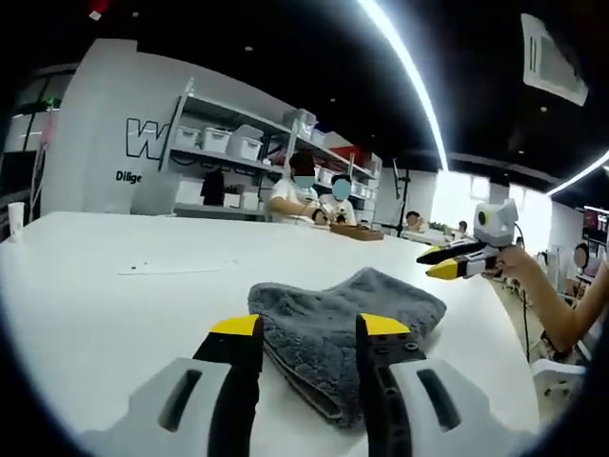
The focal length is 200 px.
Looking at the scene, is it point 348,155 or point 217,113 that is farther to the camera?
point 348,155

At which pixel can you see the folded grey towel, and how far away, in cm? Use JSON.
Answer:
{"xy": [347, 319], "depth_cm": 18.6}

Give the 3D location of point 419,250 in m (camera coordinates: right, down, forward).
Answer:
(0.713, 0.147, 1.158)

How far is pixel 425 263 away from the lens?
0.996 feet

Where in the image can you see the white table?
(115, 295)

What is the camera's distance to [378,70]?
6.718 ft

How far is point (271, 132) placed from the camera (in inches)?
104.36

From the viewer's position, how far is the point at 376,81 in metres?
2.312

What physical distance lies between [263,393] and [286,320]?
2.88 inches

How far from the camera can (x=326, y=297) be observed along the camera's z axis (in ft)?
0.776

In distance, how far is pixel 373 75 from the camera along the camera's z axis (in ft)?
7.168

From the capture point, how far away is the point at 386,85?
2.334m

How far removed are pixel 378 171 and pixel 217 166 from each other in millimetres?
3968

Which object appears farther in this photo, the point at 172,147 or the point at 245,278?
the point at 172,147

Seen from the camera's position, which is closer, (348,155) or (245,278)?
(245,278)

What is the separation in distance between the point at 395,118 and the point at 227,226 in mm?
3889

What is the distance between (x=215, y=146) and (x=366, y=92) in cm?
251.8

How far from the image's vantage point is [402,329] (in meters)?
0.081

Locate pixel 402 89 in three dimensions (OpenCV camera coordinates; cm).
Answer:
(146.2, -213.4, 233.2)
